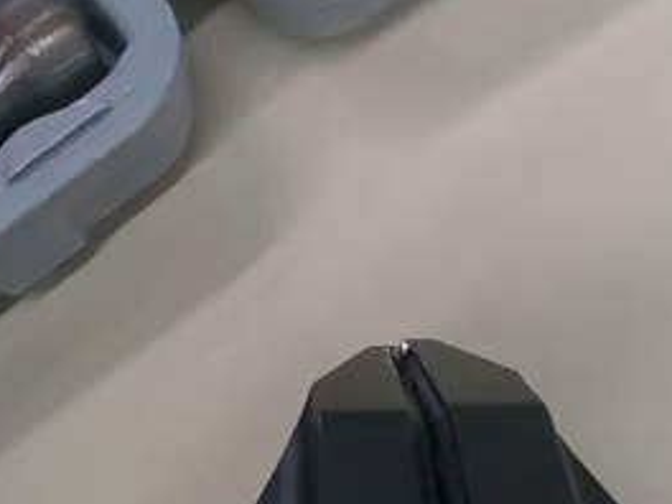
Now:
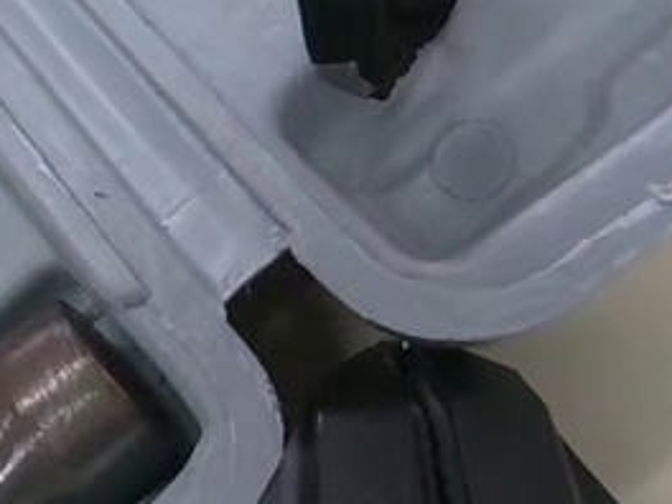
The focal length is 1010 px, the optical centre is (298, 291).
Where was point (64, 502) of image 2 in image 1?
[35, 94]
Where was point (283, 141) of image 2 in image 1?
out of view
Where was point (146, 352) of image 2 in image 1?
out of view
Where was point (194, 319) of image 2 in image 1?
out of view
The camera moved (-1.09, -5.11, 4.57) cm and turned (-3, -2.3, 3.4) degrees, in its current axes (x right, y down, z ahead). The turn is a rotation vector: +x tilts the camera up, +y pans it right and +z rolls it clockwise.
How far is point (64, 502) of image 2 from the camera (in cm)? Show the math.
Same point in image 1: (35, 94)
Lens distortion: small
Without the rotation = (35, 94) rotated by (3, 2.3, -3.4) degrees = (62, 56)
Parallax in y = 56 - 502 = -446 px
Pixels from centre = 56 - 291 = -235 px
Depth = (focal length * move down - pixels from centre * move ahead) / parallax = (1010 * (-5.11) - (-235) * 4.57) / (-446) = (-5161.1 - (-1073.95)) / (-446) = -4087.15 / (-446) = 9.2 cm
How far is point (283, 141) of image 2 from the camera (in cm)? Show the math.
Same point in image 1: out of view, so can't triangulate
Depth by eye ≈ 9.5 cm
